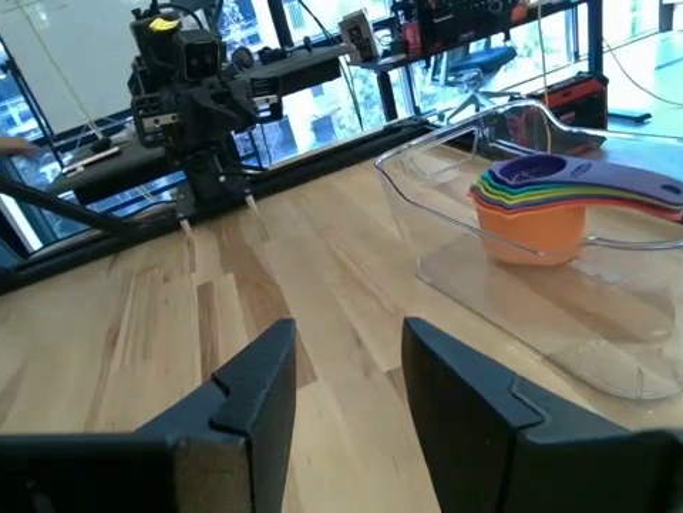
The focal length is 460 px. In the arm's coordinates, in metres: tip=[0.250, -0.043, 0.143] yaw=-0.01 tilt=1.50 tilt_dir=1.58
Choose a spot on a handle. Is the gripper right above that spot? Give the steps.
Handle: at (537, 170)
Spot straight below the gripper: below the picture
Error right in the picture ≈ 0.154 m
Error up in the picture ≈ 0.269 m
Picture right, in the arm's axes = (cos(yaw), sin(yaw)) = (cos(-0.01), sin(-0.01)) = (1.000, -0.010)
Picture up, in the arm's axes = (-sin(yaw), cos(yaw)) = (0.010, 1.000)
Move = error right × picture right + error up × picture up = 0.154 × (1.000, -0.010) + 0.269 × (0.010, 1.000) = (0.157, 0.267) m
New position = tip + move = (0.250, -0.043) + (0.157, 0.267) = (0.407, 0.224) m
Distance to move = √(0.157² + 0.267²) = 0.310 m
Lined up (within 0.02 m)? 0.310 ≥ 0.02, so no
